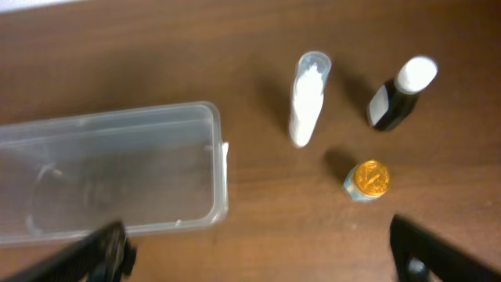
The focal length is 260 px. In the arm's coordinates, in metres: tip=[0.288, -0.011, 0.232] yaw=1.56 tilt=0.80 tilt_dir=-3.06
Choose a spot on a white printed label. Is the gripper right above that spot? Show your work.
White printed label: pixel (378, 105)
Where the gripper would land: (266, 236)
Offset right in the picture ~ 0.146 m
Offset up in the picture ~ 0.157 m
Picture right, in the arm's axes = (cos(yaw), sin(yaw)) = (cos(1.56), sin(1.56)) = (0.011, 1.000)
Picture up, in the arm's axes = (-sin(yaw), cos(yaw)) = (-1.000, 0.011)
Move = offset right * picture right + offset up * picture up = 0.146 * (0.011, 1.000) + 0.157 * (-1.000, 0.011) = (-0.155, 0.148) m
New position = tip + move = (0.288, -0.011) + (-0.155, 0.148) = (0.133, 0.137) m
Distance to move = sqrt((-0.155)**2 + 0.148**2) = 0.214 m
Lined up (within 0.02 m)? 0.214 >= 0.02, so no
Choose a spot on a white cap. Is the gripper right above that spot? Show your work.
White cap: pixel (418, 71)
Where the gripper would land: (266, 236)
Offset right in the picture ~ 0.159 m
Offset up in the picture ~ 0.156 m
Picture right, in the arm's axes = (cos(yaw), sin(yaw)) = (cos(1.56), sin(1.56)) = (0.011, 1.000)
Picture up, in the arm's axes = (-sin(yaw), cos(yaw)) = (-1.000, 0.011)
Move = offset right * picture right + offset up * picture up = 0.159 * (0.011, 1.000) + 0.156 * (-1.000, 0.011) = (-0.154, 0.161) m
New position = tip + move = (0.288, -0.011) + (-0.154, 0.161) = (0.134, 0.150) m
Distance to move = sqrt((-0.154)**2 + 0.161**2) = 0.223 m
Lined up (within 0.02 m)? 0.223 >= 0.02, so no
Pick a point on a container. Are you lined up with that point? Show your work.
Container: pixel (368, 181)
Where the gripper would land: (266, 236)
Offset right in the picture ~ 0.115 m
Offset up in the picture ~ 0.058 m
Picture right, in the arm's axes = (cos(yaw), sin(yaw)) = (cos(1.56), sin(1.56)) = (0.011, 1.000)
Picture up, in the arm's axes = (-sin(yaw), cos(yaw)) = (-1.000, 0.011)
Move = offset right * picture right + offset up * picture up = 0.115 * (0.011, 1.000) + 0.058 * (-1.000, 0.011) = (-0.057, 0.116) m
New position = tip + move = (0.288, -0.011) + (-0.057, 0.116) = (0.231, 0.105) m
Distance to move = sqrt((-0.057)**2 + 0.116**2) = 0.129 m
Lined up (within 0.02 m)? 0.129 >= 0.02, so no
